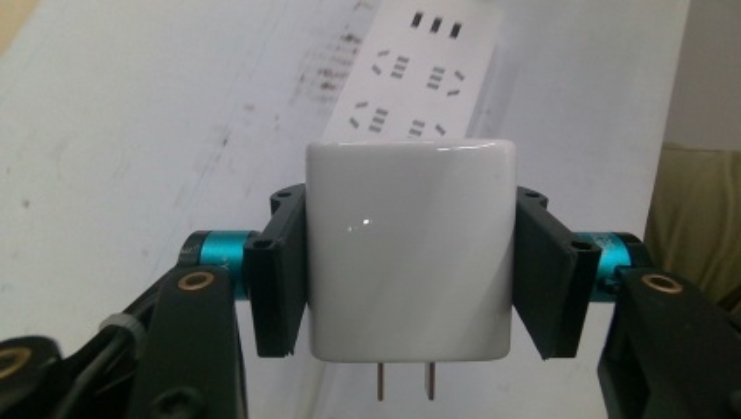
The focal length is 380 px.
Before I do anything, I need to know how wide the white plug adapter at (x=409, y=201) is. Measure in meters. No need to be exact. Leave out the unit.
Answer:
0.05
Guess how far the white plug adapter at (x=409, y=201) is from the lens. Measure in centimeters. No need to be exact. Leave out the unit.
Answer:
9
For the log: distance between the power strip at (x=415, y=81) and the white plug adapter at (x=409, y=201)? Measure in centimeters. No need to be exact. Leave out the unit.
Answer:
18
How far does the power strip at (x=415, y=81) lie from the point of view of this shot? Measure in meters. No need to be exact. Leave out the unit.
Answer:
0.25
